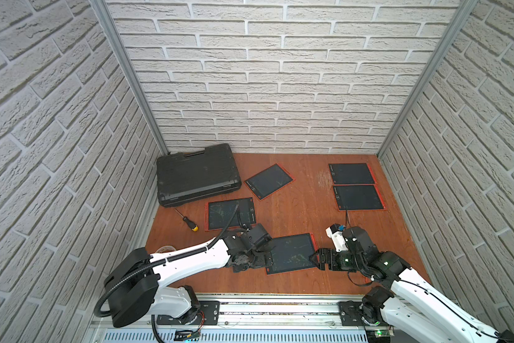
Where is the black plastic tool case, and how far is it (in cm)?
(209, 173), 105.7 cm
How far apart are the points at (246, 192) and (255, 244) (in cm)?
45.3
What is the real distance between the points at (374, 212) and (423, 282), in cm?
51.4
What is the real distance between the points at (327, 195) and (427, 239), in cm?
43.0
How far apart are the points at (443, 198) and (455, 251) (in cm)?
18.6
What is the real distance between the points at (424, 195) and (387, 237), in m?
0.230
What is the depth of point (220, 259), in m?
0.538
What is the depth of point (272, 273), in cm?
83.9
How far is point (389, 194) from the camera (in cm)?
106.9
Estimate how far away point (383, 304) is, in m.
0.643
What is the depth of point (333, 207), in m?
1.028
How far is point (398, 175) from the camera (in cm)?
111.9
